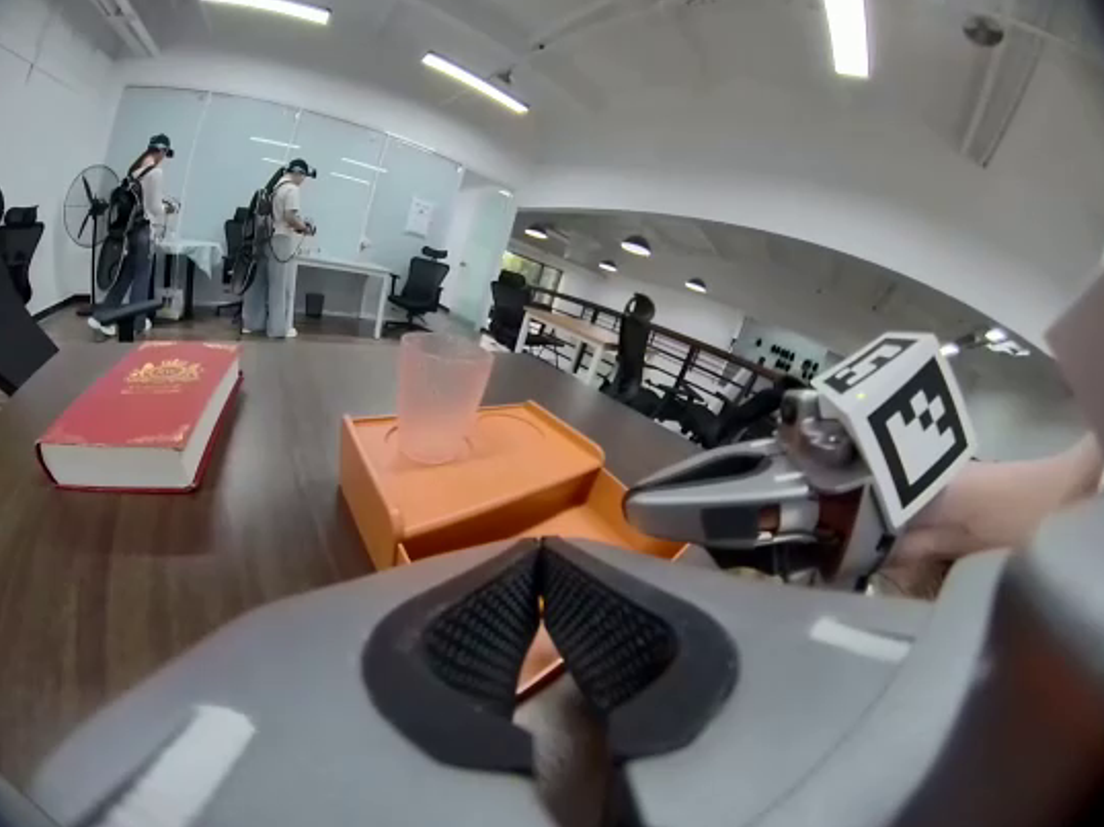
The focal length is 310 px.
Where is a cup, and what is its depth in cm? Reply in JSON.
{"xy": [444, 370], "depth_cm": 21.5}
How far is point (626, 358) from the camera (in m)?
1.941
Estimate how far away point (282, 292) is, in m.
2.123
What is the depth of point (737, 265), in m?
3.348
